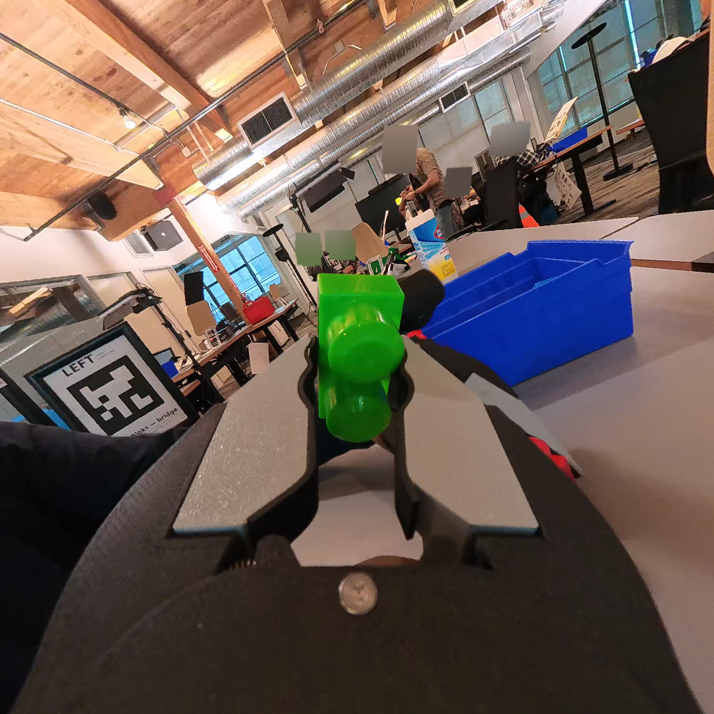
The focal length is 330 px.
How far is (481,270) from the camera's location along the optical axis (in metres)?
0.523

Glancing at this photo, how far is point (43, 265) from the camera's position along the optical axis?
12.526 ft

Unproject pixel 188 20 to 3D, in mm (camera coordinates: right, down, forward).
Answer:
(-1497, -2976, 3019)

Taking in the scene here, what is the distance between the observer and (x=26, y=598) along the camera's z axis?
283mm

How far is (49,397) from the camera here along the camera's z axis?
76.1 cm

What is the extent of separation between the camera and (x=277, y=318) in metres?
3.702

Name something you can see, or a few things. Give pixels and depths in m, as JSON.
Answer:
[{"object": "framed black-and-white marker sign", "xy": [107, 390], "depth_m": 0.803}, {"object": "green block", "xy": [359, 337], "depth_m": 0.107}]

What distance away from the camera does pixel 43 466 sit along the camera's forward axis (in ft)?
1.137

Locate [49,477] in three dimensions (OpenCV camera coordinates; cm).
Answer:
(-33.0, 13.0, 34.4)

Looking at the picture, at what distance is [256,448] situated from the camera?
0.078 meters

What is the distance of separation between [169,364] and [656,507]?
253.0 centimetres

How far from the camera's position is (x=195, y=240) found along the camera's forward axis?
4882 mm

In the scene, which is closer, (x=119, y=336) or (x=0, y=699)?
(x=0, y=699)

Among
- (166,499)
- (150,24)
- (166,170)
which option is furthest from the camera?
(166,170)

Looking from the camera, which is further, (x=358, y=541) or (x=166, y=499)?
(x=358, y=541)

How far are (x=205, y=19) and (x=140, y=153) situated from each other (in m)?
1.771

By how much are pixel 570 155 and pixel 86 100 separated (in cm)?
494.2

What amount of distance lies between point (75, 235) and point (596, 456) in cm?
593.1
